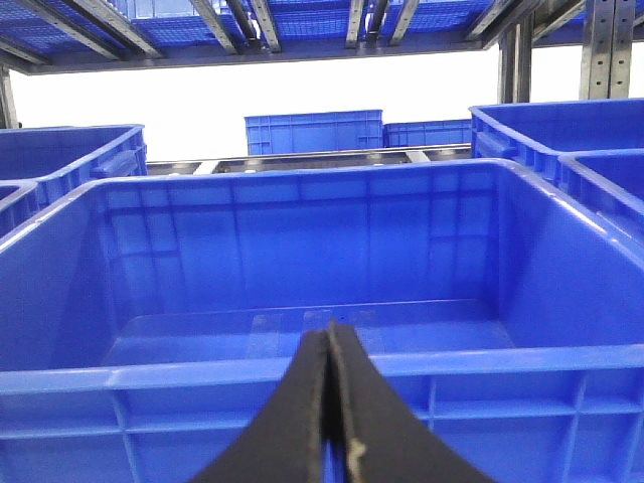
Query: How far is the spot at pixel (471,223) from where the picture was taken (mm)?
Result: 512
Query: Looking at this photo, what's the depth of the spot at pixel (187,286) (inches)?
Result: 21.1
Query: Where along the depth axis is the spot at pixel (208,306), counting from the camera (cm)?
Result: 54.6
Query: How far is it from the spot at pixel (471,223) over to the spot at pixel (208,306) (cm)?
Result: 29.6
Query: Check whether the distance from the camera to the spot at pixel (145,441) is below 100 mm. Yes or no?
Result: no
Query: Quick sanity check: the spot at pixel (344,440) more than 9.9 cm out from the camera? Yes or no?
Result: no
